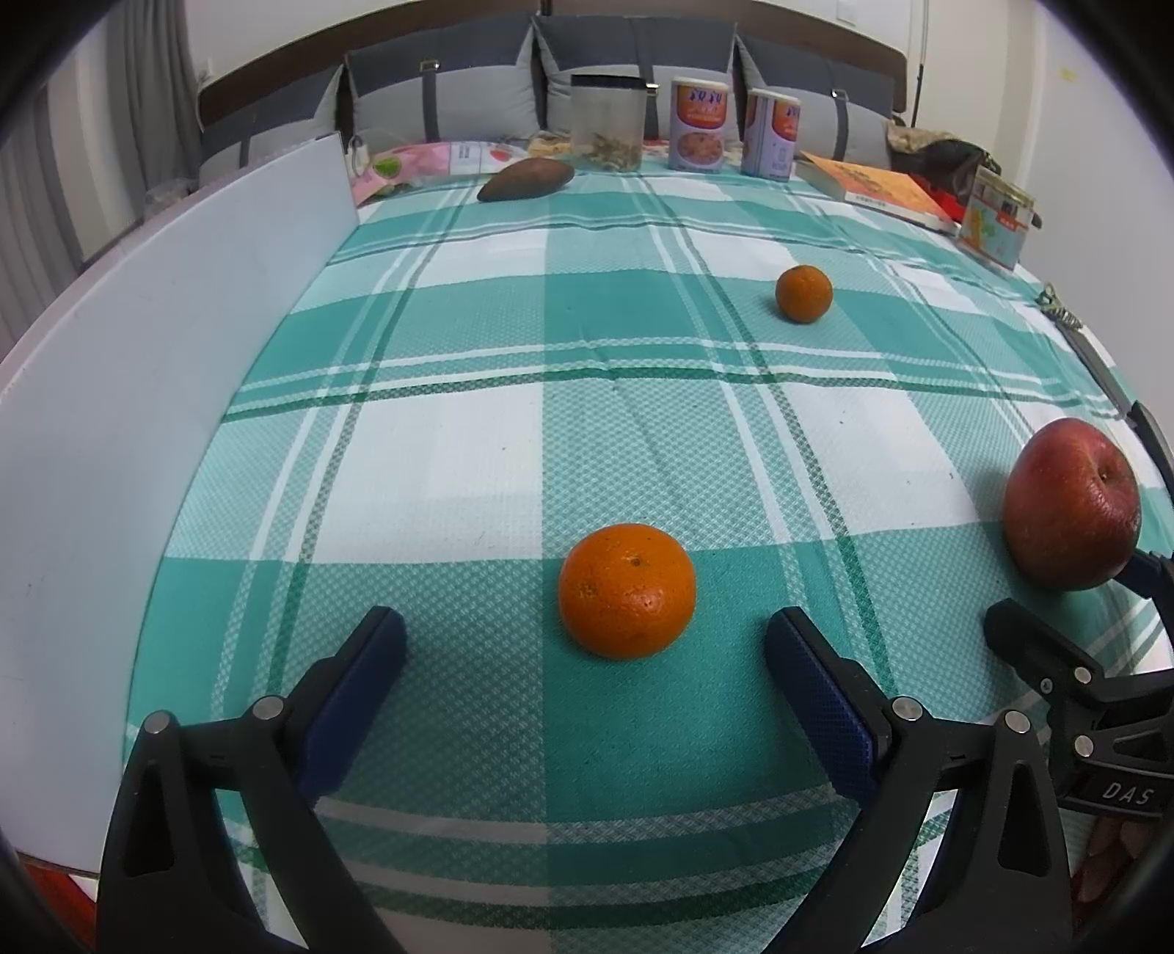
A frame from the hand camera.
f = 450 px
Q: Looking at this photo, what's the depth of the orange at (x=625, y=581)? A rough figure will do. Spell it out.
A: four inches
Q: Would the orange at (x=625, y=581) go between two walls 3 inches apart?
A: yep
